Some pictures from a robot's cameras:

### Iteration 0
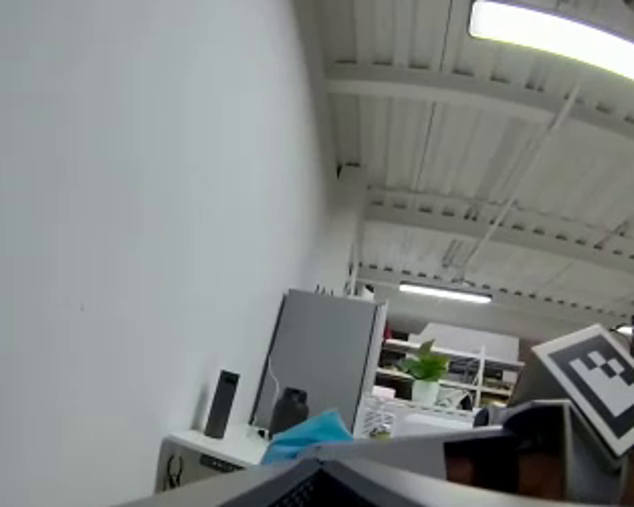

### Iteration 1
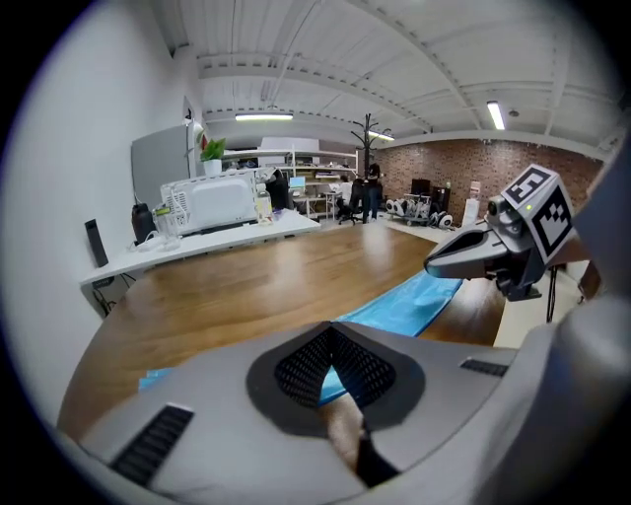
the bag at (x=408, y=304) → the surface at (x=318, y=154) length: 414 cm.
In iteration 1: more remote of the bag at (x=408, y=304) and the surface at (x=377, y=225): The surface at (x=377, y=225).
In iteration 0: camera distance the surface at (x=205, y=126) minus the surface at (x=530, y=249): -186 cm.
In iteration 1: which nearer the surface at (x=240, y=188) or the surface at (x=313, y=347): The surface at (x=313, y=347).
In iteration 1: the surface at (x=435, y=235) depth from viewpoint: 282 cm.
